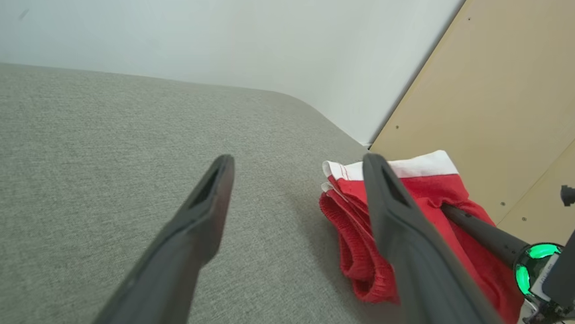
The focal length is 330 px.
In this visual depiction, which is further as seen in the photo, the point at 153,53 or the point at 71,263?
the point at 153,53

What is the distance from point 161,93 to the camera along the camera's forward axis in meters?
0.40

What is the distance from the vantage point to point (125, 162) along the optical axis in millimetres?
249

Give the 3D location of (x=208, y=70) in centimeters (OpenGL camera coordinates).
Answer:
(-16.2, 18.7, -64.6)

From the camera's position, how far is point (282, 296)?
230 mm

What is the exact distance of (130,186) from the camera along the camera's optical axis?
9.09 inches

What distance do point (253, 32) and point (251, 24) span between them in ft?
0.07

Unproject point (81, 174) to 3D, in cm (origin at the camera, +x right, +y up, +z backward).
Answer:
(-13.7, -0.9, -21.6)

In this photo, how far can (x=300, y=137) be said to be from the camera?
516 millimetres

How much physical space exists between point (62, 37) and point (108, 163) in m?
0.33

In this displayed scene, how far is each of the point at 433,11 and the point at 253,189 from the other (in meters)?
0.98

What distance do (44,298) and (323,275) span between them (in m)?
0.19

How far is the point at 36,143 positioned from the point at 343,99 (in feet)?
3.01

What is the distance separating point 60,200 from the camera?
19.1 cm

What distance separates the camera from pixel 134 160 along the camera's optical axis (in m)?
0.26

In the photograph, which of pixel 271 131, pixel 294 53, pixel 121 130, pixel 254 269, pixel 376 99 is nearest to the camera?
pixel 254 269

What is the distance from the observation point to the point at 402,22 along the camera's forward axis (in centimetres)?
96.7

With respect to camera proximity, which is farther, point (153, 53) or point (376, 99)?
point (376, 99)

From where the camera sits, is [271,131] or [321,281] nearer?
[321,281]

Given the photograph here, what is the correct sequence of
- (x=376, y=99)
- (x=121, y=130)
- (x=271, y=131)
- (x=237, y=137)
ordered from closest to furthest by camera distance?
(x=121, y=130), (x=237, y=137), (x=271, y=131), (x=376, y=99)

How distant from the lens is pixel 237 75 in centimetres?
70.5

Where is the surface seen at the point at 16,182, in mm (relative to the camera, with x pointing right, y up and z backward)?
(-156, -12, -185)

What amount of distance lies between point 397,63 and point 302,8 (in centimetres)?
51.3
